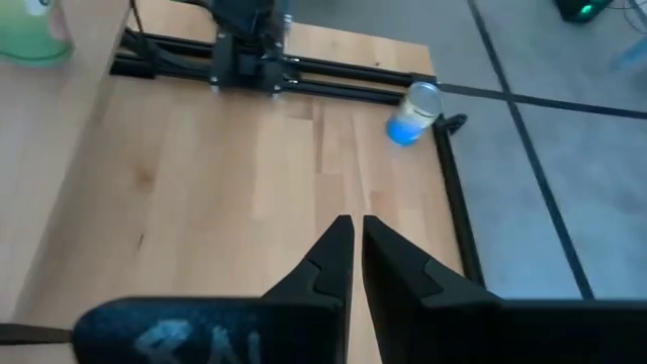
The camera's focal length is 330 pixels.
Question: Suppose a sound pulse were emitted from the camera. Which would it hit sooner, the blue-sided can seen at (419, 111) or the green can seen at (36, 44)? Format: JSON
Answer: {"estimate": "the green can"}

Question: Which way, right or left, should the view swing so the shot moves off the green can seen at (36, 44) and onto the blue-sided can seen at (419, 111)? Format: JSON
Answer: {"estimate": "right"}

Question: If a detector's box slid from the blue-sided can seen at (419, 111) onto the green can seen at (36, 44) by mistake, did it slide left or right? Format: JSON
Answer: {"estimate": "left"}

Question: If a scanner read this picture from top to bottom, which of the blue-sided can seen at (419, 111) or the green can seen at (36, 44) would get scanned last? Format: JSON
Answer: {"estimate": "the blue-sided can"}

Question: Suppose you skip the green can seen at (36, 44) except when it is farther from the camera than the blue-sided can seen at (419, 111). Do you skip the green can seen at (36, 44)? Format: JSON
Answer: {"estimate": "yes"}

